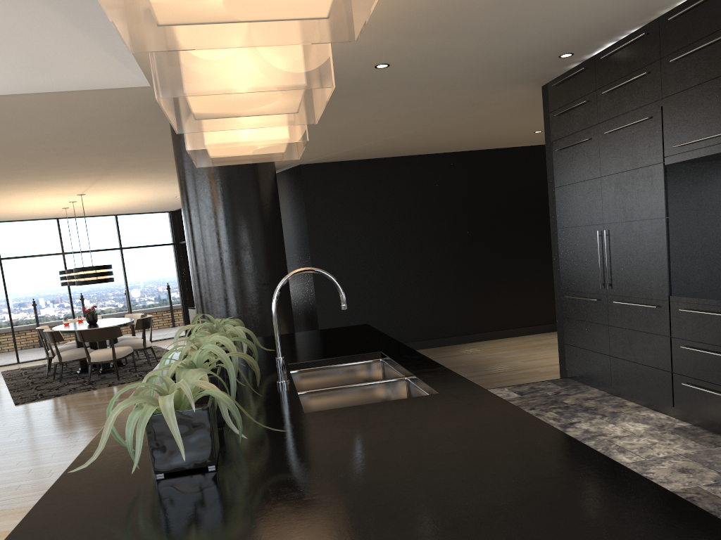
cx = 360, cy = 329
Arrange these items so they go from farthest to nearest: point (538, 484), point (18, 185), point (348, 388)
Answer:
point (18, 185) → point (348, 388) → point (538, 484)

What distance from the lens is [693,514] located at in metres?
0.98

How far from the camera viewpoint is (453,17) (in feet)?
11.2

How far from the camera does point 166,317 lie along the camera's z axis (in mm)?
13481

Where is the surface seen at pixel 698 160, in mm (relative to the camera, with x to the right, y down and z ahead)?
(2056, -1027, 3778)

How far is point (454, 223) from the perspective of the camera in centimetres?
884

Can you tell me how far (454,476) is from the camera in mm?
1241

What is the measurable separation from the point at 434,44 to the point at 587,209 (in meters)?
1.80

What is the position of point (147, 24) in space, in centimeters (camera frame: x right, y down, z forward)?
(-50, -71, 145)

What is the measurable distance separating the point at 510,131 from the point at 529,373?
296 cm

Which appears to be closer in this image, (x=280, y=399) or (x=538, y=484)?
(x=538, y=484)

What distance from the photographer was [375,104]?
5.32 metres

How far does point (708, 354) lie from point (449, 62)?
2533 millimetres

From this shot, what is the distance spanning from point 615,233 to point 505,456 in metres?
3.62

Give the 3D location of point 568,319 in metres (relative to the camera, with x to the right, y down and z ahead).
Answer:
(1.77, -0.08, 5.29)

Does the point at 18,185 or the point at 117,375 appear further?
the point at 117,375

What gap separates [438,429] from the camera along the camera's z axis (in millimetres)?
1555

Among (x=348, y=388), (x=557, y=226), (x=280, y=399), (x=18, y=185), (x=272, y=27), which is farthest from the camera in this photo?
(x=18, y=185)

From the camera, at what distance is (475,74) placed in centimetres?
468

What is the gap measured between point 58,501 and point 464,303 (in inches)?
315

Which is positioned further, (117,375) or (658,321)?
(117,375)

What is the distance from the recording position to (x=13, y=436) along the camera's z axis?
20.8 ft

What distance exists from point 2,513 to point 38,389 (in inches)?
200
